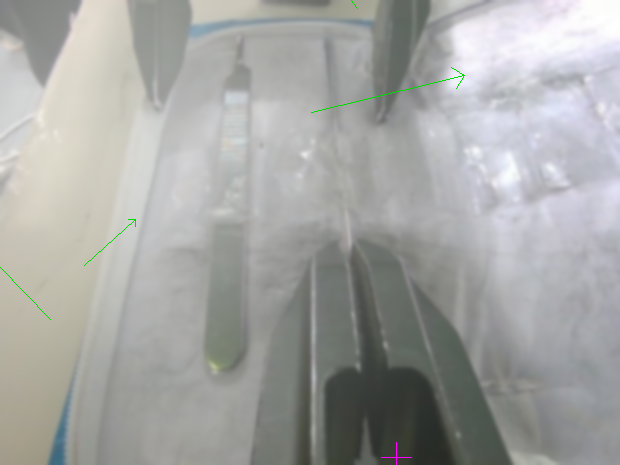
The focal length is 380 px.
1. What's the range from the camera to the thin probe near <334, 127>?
Maybe 124 mm.
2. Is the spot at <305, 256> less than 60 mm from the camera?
No
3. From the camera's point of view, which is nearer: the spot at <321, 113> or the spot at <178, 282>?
The spot at <178, 282> is closer to the camera.
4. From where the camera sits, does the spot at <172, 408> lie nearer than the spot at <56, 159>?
Yes
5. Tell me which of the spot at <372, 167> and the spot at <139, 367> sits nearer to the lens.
That would be the spot at <139, 367>.
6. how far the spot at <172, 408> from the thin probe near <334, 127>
Straight line: 92 mm.
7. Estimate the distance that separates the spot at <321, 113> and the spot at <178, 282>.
Around 71 mm, point to point.
